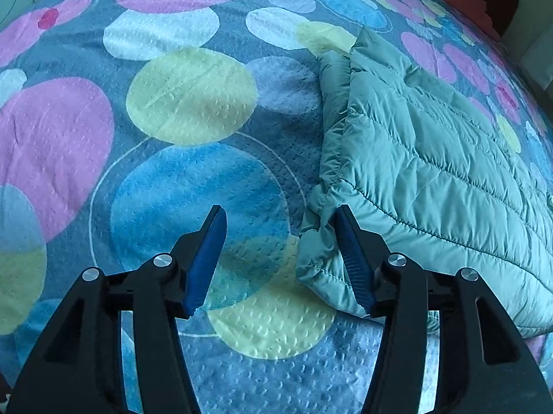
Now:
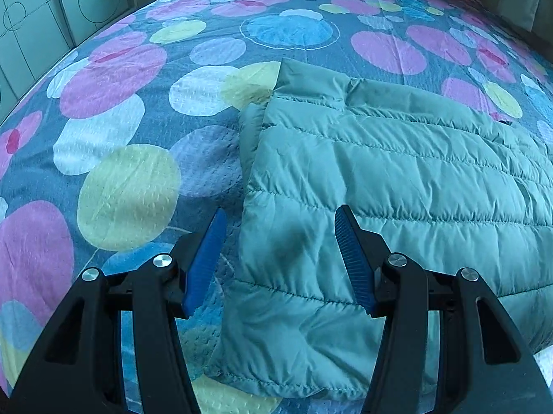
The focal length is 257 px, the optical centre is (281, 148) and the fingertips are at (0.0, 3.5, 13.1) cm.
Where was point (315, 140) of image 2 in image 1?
[395, 94]
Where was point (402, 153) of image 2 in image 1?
[450, 129]
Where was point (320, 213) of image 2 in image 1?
[400, 148]
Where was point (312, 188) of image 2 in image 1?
[396, 127]
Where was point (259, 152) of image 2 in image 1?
[357, 85]
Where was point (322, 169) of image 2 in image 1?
[403, 116]
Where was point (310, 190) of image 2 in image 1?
[395, 128]
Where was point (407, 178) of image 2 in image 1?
[455, 145]
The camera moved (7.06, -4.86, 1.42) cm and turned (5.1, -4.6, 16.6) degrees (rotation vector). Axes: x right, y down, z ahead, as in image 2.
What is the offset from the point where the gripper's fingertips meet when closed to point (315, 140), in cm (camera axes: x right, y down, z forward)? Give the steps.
Match in image 1: (395, 94)
Lens distortion: too large to triangulate
Estimated depth ≈ 16.9 cm
Right of the camera = (x − centre x) × depth ÷ focal length = (315 − 281) × 16.9 ÷ 257 = 2.2 cm
Down from the camera = (y − centre y) × depth ÷ focal length = (140 − 148) × 16.9 ÷ 257 = -0.5 cm
From the fingertips = (right, down, depth) − fingertips = (2.2, -0.5, 16.9) − (0.0, 3.5, 13.1) = (2.2, -4.0, 3.8) cm
If I closed now, would that point be between the fingertips? no
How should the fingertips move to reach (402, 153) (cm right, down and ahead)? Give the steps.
Match in image 1: (450, 129)
Lens distortion: too large to triangulate
Estimated depth ≈ 16.6 cm
Right of the camera ≈ 8.5 cm
Down from the camera ≈ 0.3 cm
From the fingertips = (right, down, depth) − fingertips = (8.5, 0.3, 16.6) − (0.0, 3.5, 13.1) = (8.5, -3.2, 3.5) cm
If I closed now, would that point be between the fingertips? no
